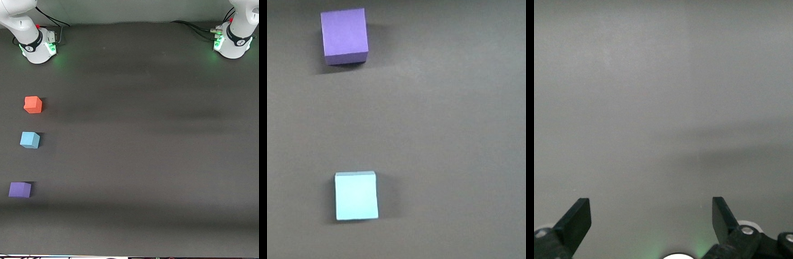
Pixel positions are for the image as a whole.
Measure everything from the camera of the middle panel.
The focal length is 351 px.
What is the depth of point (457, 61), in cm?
53.5
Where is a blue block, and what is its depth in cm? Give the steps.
Position in the image: (356, 196)
Endpoints: (354, 172), (357, 220)
Apparent size = √((357 - 354)² + (220 - 172)²) = 48 px
Real size ≈ 7.0 cm
Distance from the camera = focal length · real size / apparent size = 351 · 7.0 / 48 = 51.2 cm
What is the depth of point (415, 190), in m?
0.55
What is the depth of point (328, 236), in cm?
55.3
